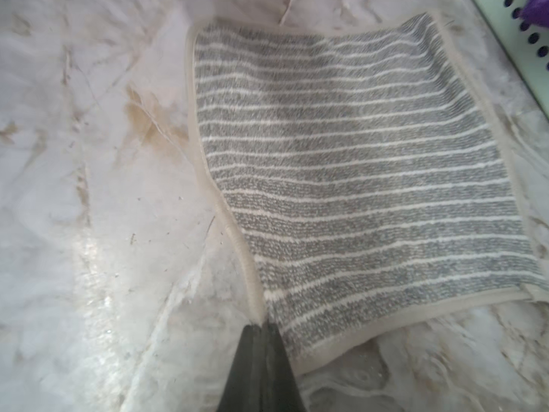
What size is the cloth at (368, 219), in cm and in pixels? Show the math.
Actual size ~ 21.4 cm
Edge pixels: (302, 34), (406, 324)
Size in the image = sqrt((406 - 302)**2 + (324 - 34)**2) = 308 px
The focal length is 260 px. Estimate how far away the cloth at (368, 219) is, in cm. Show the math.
Depth = focal length * actual size / size in the image = 260 * 21.4 / 308 = 18.1 cm
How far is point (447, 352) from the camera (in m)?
0.151
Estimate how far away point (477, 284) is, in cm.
16.7
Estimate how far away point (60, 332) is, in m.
0.123
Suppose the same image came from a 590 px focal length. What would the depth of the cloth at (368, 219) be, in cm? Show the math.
Depth = focal length * actual size / size in the image = 590 * 21.4 / 308 = 41.0 cm
